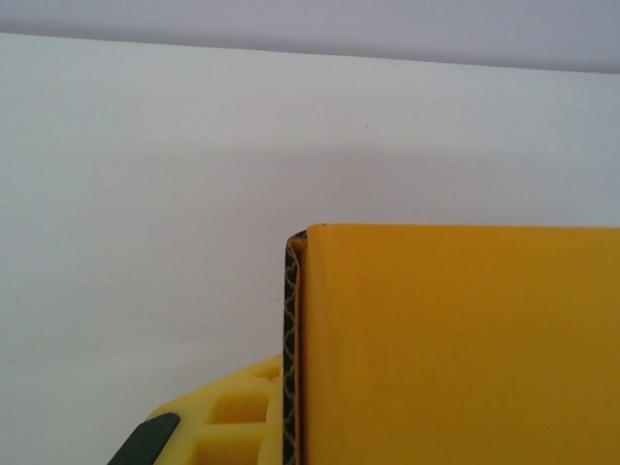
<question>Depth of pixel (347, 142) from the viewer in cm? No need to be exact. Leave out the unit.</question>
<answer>35</answer>
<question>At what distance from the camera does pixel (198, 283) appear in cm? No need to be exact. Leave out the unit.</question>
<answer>26</answer>
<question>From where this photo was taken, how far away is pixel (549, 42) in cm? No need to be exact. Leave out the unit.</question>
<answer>44</answer>
